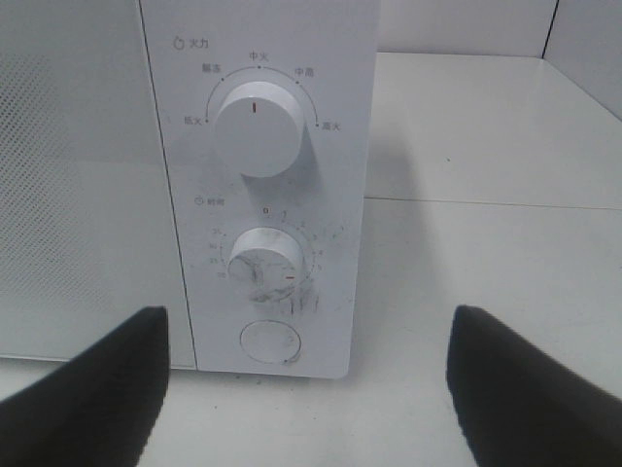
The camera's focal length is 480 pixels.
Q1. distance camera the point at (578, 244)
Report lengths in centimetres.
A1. About 46.0 cm

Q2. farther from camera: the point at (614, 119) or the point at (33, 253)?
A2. The point at (614, 119)

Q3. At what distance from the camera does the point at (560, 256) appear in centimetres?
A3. About 44.4 cm

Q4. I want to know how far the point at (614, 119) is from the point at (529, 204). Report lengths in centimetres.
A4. About 34.7 cm

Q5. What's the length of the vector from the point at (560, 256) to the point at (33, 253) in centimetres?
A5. About 41.6 cm

